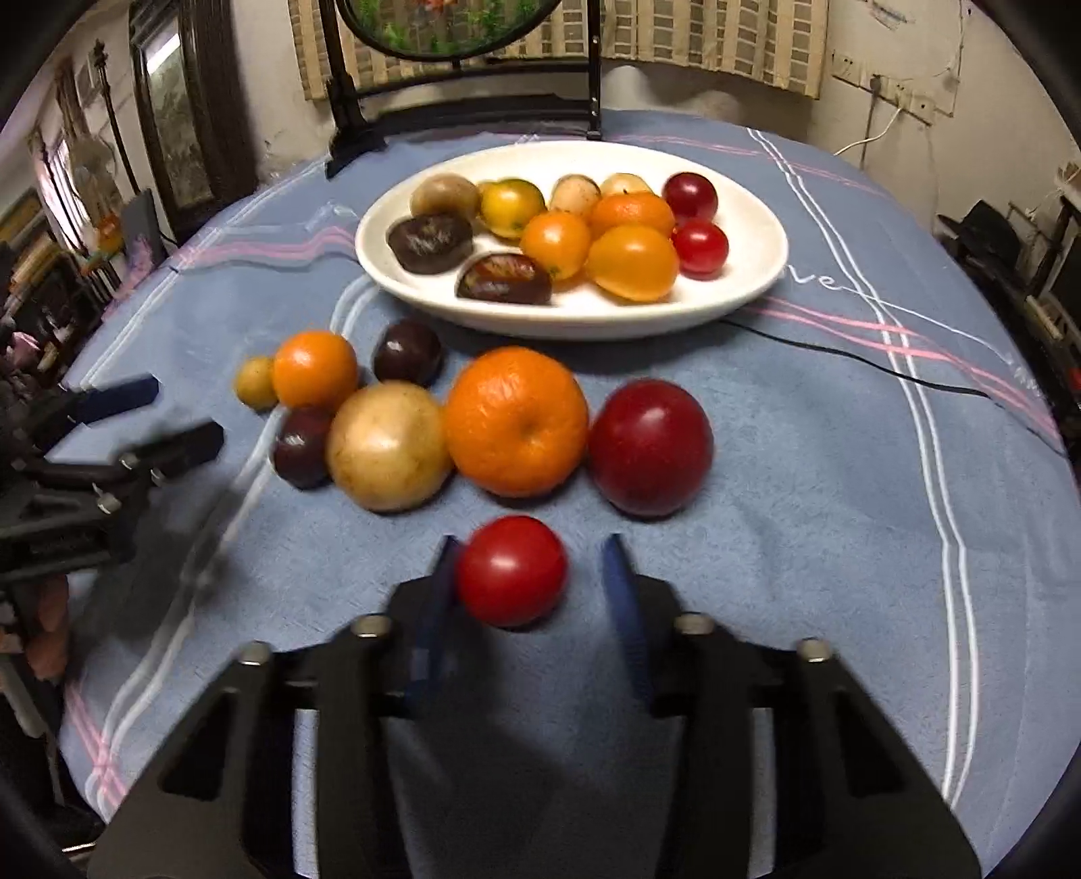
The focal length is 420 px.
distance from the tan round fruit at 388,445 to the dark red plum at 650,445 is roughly 78 mm
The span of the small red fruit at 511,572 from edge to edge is 29 mm.
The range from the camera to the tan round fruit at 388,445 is 123 mm.
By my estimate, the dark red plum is 112 mm from the camera.
